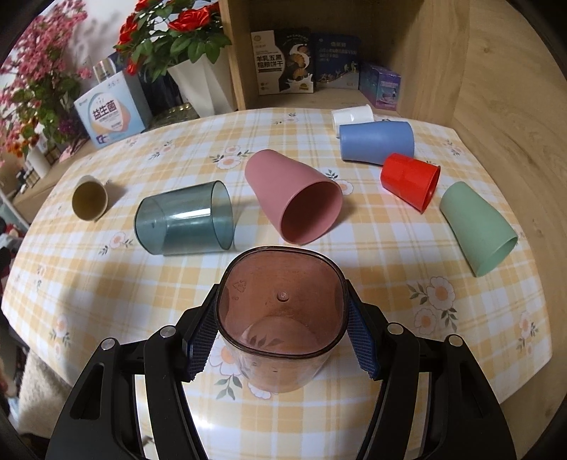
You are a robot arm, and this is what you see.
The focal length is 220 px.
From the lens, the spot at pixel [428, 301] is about 173 millimeters away.
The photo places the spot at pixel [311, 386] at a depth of 143 millimeters.
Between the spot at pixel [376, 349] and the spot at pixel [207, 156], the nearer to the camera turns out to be the spot at pixel [376, 349].
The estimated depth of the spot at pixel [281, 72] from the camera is 522 millimeters.
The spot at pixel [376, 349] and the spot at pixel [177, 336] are 74 millimeters apart.
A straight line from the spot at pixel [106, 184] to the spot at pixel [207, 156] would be 244 millimeters long.
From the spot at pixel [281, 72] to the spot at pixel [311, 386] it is 715 millimeters.
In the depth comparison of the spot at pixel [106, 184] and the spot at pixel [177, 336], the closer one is the spot at pixel [177, 336].
